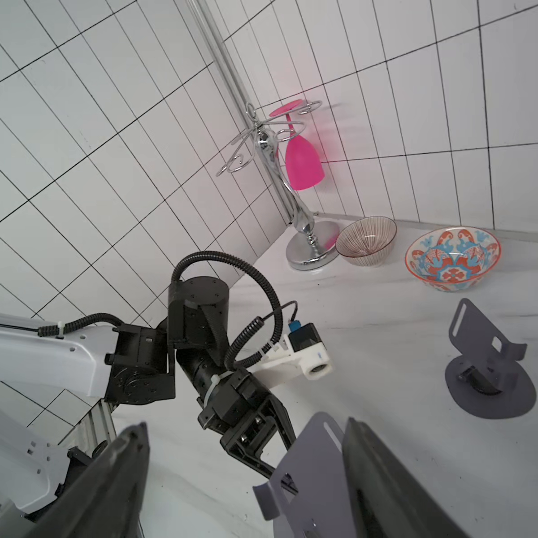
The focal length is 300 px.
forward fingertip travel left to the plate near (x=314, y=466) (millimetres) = 51
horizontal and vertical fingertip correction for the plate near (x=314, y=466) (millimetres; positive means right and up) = (+42, -92)
